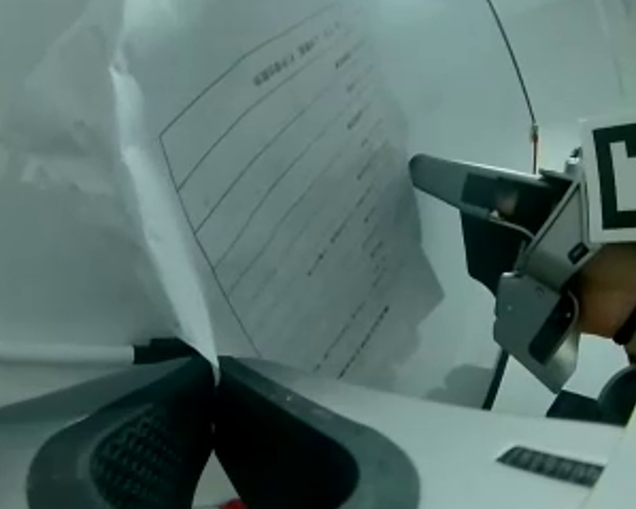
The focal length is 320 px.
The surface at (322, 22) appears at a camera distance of 21 centimeters.
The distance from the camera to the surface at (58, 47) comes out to 10 centimeters.
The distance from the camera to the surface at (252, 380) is 9 centimeters.
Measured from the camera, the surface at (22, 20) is 8 centimeters away.
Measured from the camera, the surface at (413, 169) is 26 centimeters away.
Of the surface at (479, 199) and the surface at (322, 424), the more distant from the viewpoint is the surface at (479, 199).
